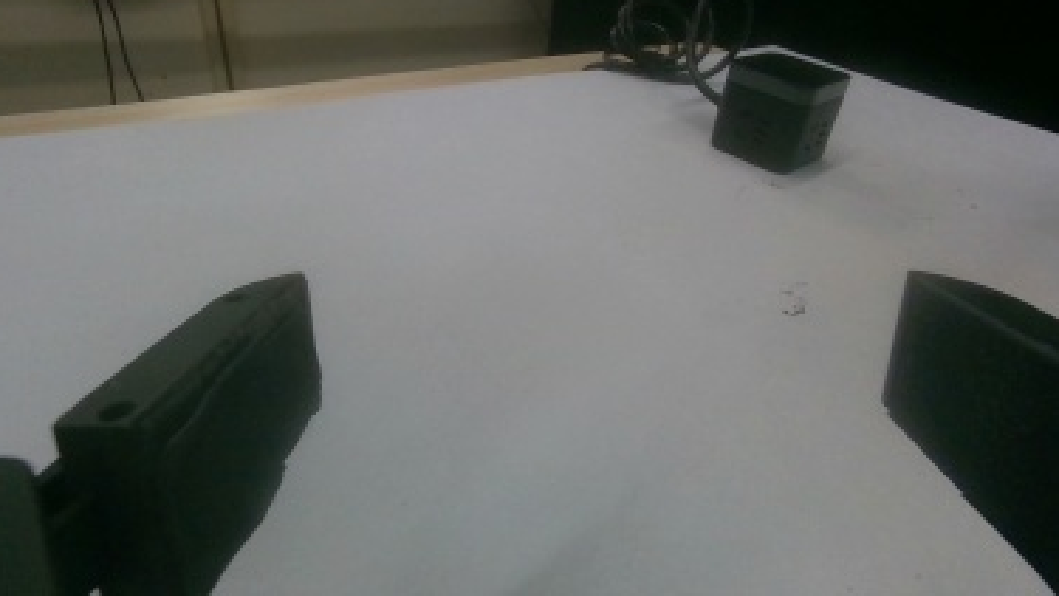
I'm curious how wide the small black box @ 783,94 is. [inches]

2.9 in

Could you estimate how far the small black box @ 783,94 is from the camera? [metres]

0.364 m

